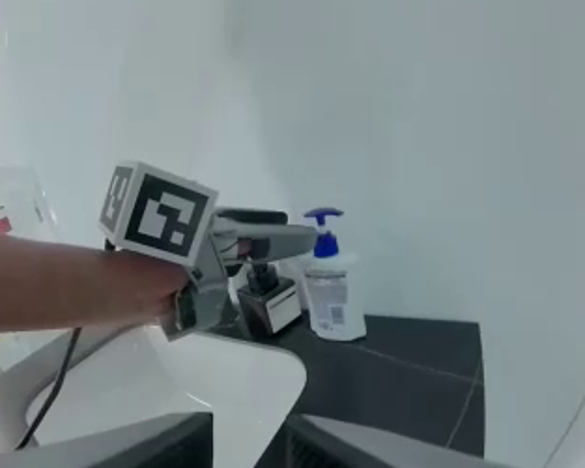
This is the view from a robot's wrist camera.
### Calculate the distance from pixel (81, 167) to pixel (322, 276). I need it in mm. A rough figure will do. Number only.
698

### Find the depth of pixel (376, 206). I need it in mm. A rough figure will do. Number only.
363

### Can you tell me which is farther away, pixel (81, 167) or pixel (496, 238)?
pixel (81, 167)

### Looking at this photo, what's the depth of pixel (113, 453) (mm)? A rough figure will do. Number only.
54

